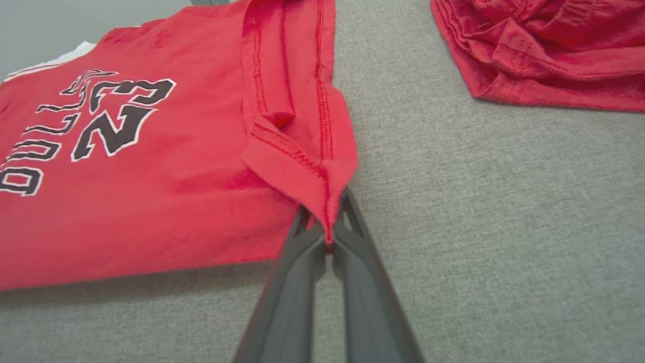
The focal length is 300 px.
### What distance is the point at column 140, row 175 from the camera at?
Around 192 millimeters

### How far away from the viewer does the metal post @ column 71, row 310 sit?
No metal post in view, so I can't say.

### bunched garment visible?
Yes

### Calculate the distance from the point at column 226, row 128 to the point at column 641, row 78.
Around 246 millimeters

